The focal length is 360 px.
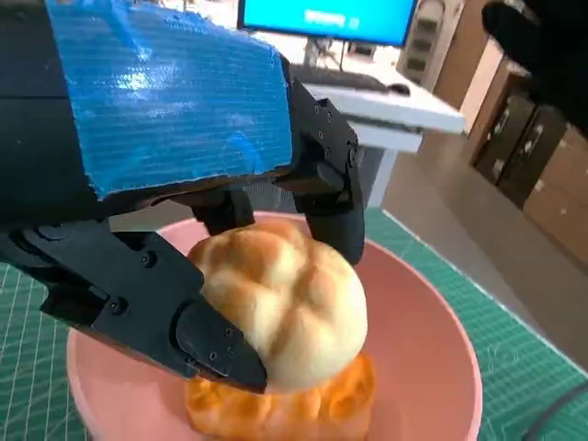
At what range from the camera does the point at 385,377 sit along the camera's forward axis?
217mm

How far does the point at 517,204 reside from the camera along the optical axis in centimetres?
242.2

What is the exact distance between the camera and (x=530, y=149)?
7.684 feet

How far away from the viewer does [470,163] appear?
3.063 meters

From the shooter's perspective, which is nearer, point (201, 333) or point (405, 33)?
point (201, 333)

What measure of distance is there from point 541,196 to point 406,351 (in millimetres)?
2450

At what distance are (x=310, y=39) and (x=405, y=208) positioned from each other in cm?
135.8

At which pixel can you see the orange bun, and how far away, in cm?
[277, 408], 18.7 cm

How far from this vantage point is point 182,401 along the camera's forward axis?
0.667ft

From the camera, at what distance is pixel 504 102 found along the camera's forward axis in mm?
2606

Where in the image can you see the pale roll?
(286,308)

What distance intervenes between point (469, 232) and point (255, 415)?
85.46 inches

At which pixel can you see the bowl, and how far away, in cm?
(423, 349), 20.3 cm

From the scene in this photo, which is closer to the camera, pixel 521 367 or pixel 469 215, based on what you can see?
pixel 521 367

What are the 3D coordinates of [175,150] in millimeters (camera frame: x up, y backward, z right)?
(13, -64, -21)

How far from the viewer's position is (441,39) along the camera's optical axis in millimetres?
3804

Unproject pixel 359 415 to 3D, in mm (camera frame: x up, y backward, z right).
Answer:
(-102, -189, 35)

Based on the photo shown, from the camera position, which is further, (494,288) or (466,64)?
(466,64)

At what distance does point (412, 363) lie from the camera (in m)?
0.205

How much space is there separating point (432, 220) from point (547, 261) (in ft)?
2.069
